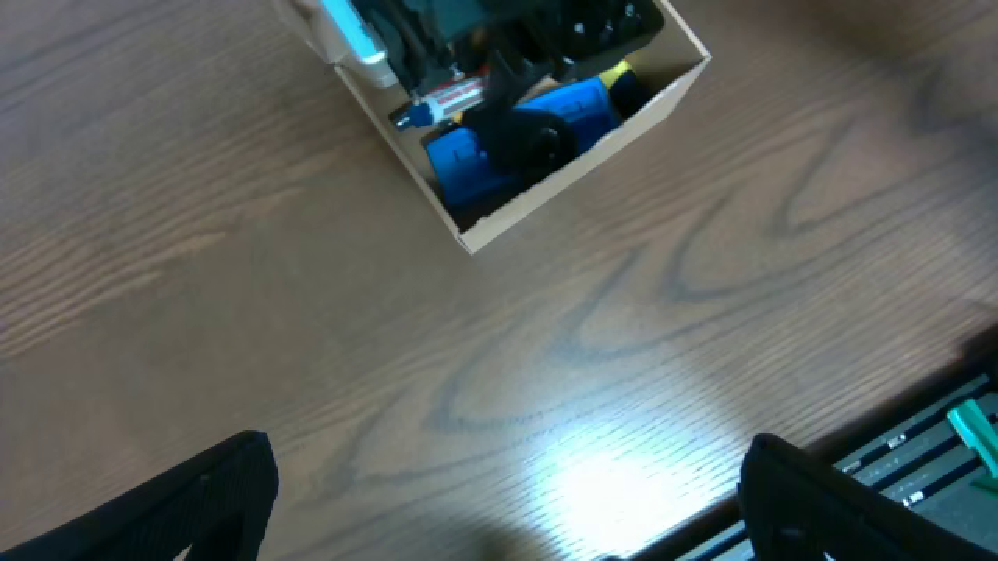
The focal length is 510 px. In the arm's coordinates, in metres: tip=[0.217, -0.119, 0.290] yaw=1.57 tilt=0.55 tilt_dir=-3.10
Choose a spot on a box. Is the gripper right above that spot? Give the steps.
Box: pixel (671, 61)
Spot straight below the gripper: (509, 360)
Offset right in the image ≈ 0.108 m
Offset up in the image ≈ 0.203 m
Image right, in the arm's axes = (cos(yaw), sin(yaw)) = (cos(1.57), sin(1.57)) = (0.001, 1.000)
Image up, in the arm's axes = (-sin(yaw), cos(yaw)) = (-1.000, 0.001)
Move = offset right × image right + offset up × image up = 0.108 × (0.001, 1.000) + 0.203 × (-1.000, 0.001) = (-0.203, 0.108) m
Goal = tip + move = (0.217, -0.119) + (-0.203, 0.108) = (0.014, -0.011) m
Length of the move = √((-0.203)² + 0.108²) = 0.230 m
Lined up (within 0.02 m)? 0.230 ≥ 0.02, so no
